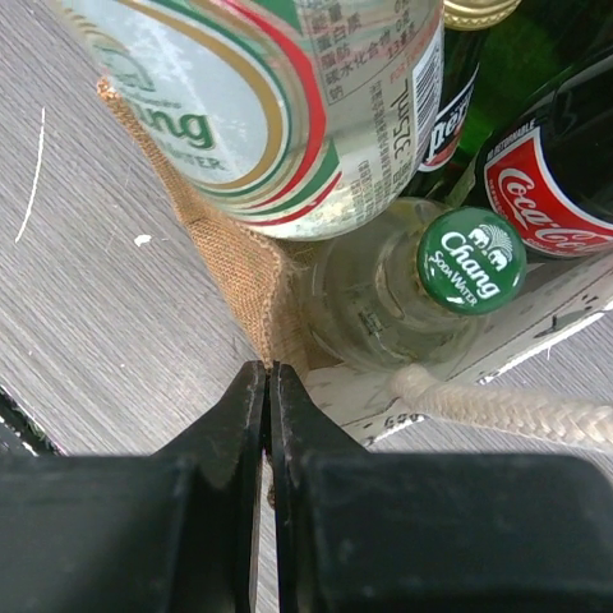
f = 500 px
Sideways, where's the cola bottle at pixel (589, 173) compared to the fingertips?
94 mm to the right.

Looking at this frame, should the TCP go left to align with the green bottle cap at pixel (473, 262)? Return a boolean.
False

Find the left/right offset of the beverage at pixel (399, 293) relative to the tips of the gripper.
38 mm to the right.

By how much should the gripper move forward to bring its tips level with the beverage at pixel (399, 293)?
14 mm.

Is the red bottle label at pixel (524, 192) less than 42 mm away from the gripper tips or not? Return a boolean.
False

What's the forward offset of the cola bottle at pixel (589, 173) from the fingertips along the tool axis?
42 mm.

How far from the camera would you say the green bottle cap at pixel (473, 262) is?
121 mm.

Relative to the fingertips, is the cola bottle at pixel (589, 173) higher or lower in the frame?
Higher.

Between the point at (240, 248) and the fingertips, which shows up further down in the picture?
The fingertips.

